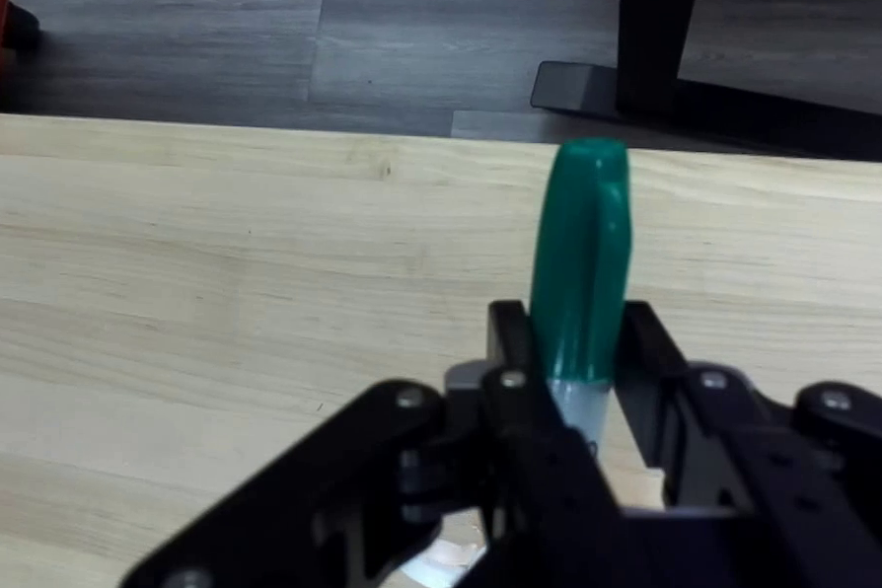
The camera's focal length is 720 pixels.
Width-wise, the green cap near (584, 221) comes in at 2.0 centimeters.
